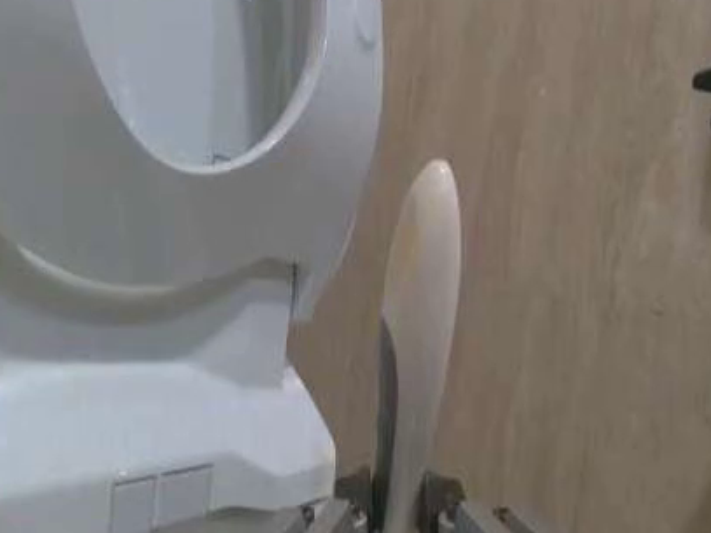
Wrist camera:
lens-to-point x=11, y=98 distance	11.0 in
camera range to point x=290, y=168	16.8 in
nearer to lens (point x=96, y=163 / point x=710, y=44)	point x=96, y=163
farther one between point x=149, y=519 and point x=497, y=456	point x=497, y=456
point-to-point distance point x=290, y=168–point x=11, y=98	7.4 in
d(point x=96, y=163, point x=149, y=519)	6.9 in
